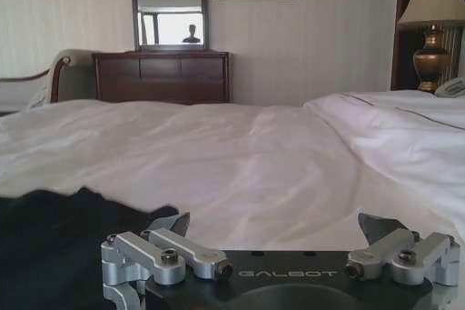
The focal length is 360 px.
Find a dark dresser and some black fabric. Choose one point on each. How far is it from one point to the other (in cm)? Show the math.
Dark dresser: at (184, 76), depth ≈ 299.9 cm
Black fabric: at (37, 292), depth ≈ 31.0 cm
Difference across the image ≈ 78.7 cm
Depth difference = 299.9 − 31.0 = 268.9 cm
Straight-line distance = √(difference across the image² + depth difference²) = √(78.7² + 268.9²) = 280.2 cm
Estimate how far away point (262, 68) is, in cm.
345.4
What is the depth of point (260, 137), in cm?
82.5
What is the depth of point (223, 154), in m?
0.721
